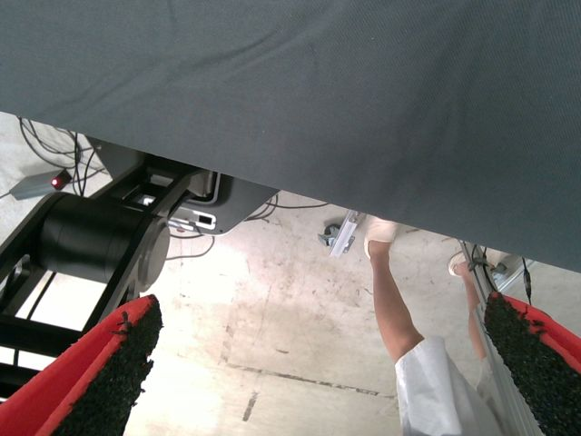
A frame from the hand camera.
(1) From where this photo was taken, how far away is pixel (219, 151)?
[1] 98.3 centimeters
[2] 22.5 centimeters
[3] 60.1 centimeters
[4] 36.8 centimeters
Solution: 2
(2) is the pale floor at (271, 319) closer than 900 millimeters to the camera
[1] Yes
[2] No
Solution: 2
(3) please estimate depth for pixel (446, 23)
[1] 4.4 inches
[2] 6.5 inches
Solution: 2
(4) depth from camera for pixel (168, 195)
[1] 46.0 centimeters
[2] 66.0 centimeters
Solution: 2
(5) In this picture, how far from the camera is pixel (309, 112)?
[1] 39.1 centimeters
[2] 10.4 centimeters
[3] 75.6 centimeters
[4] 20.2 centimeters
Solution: 4
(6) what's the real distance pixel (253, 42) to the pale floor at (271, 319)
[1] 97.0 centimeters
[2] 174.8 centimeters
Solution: 2
